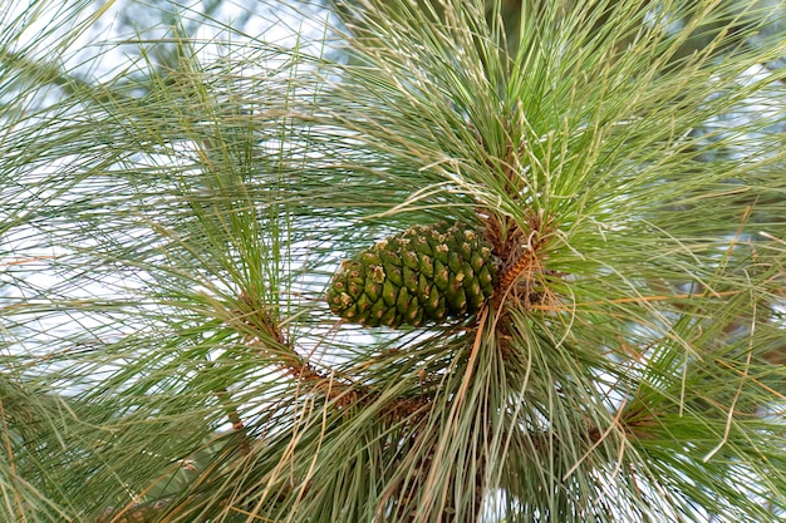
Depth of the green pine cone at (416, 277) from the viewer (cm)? 93 centimeters.
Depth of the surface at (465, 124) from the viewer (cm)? 98 centimeters.
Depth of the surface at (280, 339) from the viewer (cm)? 97 centimeters.
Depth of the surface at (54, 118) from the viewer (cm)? 103 centimeters.
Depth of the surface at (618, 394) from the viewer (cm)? 99 centimeters.
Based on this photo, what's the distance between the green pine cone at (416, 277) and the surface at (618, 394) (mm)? 165 millimeters.
